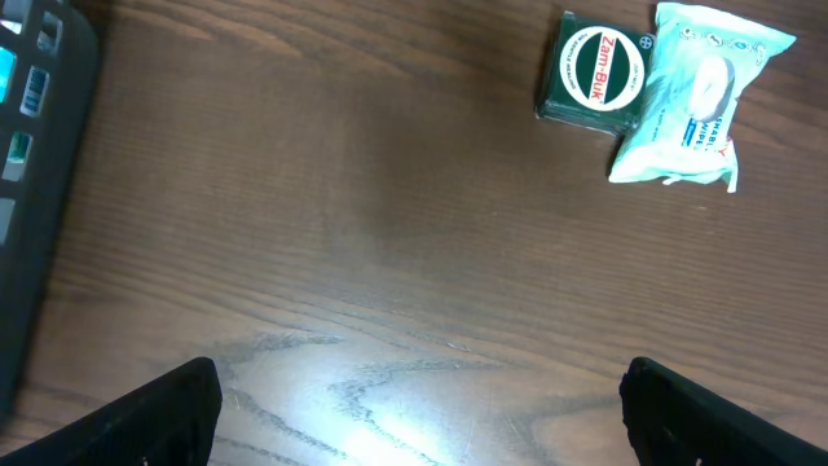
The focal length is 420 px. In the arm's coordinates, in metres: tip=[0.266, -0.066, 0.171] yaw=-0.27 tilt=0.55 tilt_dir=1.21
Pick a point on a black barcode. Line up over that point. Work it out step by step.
Black barcode: at (39, 77)
Where the gripper would land: (400, 310)
Gap right in the image ≈ -0.201 m
Gap up in the image ≈ 0.129 m
Image right, in the arm's axes = (cos(yaw), sin(yaw)) = (cos(-0.27), sin(-0.27)) = (0.964, -0.267)
Image up, in the arm's axes = (-sin(yaw), cos(yaw)) = (0.267, 0.964)
Move = gap right · image right + gap up · image up = -0.201 · (0.964, -0.267) + 0.129 · (0.267, 0.964) = (-0.159, 0.178) m
Goal = tip + move = (0.266, -0.066) + (-0.159, 0.178) = (0.107, 0.112) m
Distance to move = √((-0.159)² + 0.178²) = 0.239 m
Lined up before the move (within 0.02 m)? 0.239 ≥ 0.02, so no
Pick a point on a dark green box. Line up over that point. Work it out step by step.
Dark green box: at (590, 97)
Where the gripper would land: (400, 310)
Gap right in the image ≈ 0.118 m
Gap up in the image ≈ 0.136 m
Image right, in the arm's axes = (cos(yaw), sin(yaw)) = (cos(-0.27), sin(-0.27)) = (0.964, -0.267)
Image up, in the arm's axes = (-sin(yaw), cos(yaw)) = (0.267, 0.964)
Move = gap right · image right + gap up · image up = 0.118 · (0.964, -0.267) + 0.136 · (0.267, 0.964) = (0.150, 0.100) m
Goal = tip + move = (0.266, -0.066) + (0.150, 0.100) = (0.416, 0.034) m
Distance to move = √(0.150² + 0.100²) = 0.180 m
Lined up before the move (within 0.02 m)? 0.180 ≥ 0.02, so no
